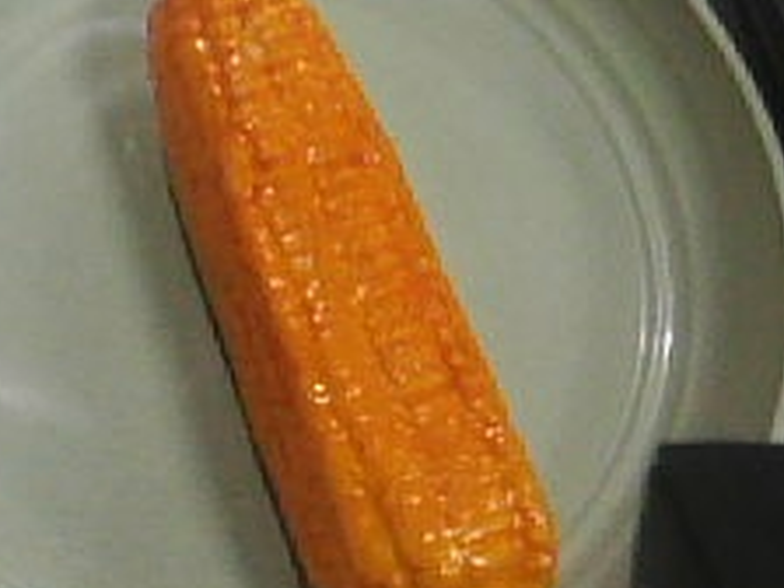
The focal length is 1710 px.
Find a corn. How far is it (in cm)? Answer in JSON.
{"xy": [400, 467], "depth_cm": 27.3}
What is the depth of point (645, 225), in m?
0.339
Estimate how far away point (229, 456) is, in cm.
30.8
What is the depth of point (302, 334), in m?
0.281
